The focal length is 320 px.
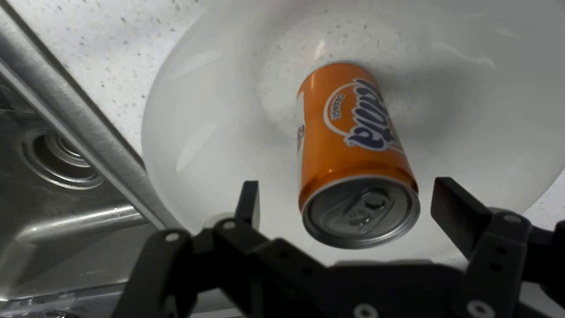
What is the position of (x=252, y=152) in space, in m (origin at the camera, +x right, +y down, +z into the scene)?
(-0.025, -0.002, 0.248)

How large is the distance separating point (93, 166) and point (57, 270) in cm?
31.6

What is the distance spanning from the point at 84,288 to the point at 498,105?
538 millimetres

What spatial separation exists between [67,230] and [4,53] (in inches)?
15.82

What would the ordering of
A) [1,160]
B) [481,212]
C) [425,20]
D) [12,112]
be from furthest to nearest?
[1,160] → [12,112] → [425,20] → [481,212]

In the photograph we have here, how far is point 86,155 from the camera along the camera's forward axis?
272mm

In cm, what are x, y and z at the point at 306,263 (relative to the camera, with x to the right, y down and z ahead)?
(0.5, 2.9, 8.6)

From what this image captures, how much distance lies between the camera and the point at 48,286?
1.554ft

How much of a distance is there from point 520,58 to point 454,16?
0.058m

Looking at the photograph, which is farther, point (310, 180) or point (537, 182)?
point (537, 182)

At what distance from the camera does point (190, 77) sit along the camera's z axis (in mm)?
169

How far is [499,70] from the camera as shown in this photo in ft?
0.704

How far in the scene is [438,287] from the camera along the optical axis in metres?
0.086

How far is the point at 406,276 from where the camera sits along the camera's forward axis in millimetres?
91

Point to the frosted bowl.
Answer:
(198, 132)

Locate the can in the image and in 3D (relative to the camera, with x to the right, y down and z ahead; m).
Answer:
(342,132), at (0.027, -0.011, 0.154)

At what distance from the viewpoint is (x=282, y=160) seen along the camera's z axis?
26.1cm

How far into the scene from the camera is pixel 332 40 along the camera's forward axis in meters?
0.203

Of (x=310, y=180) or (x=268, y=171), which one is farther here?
(x=268, y=171)
